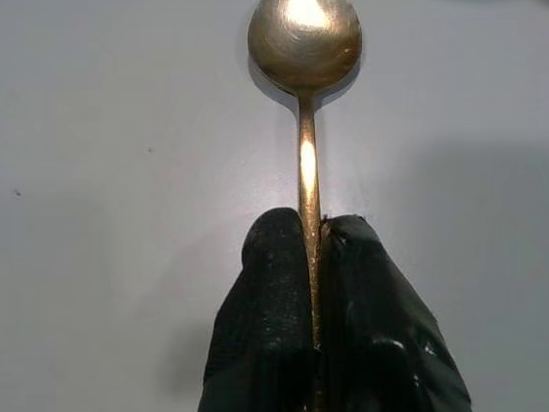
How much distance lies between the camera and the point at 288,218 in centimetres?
8.9

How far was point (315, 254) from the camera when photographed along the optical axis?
3.77 inches

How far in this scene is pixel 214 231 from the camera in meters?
0.119

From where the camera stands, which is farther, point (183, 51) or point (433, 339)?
point (183, 51)

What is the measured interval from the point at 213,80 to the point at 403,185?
0.066m

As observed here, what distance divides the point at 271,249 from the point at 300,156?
4.6 centimetres

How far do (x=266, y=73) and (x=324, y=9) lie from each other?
25mm

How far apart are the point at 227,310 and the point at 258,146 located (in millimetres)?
64

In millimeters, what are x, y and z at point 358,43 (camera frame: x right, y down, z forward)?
(25, -48, 117)

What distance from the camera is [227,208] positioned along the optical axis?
11.9 centimetres

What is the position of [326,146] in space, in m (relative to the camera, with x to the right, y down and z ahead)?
(0.015, -0.018, 0.118)

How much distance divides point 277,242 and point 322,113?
0.177 ft

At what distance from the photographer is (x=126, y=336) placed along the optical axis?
111 millimetres

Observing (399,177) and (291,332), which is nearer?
(291,332)

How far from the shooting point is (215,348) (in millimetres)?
63

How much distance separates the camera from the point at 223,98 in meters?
0.123

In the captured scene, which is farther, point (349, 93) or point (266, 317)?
point (349, 93)

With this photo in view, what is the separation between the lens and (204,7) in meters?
0.139

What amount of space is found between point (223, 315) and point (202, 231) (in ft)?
0.179

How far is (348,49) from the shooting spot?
0.383ft

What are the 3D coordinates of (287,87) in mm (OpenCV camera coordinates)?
(4, -35, 117)
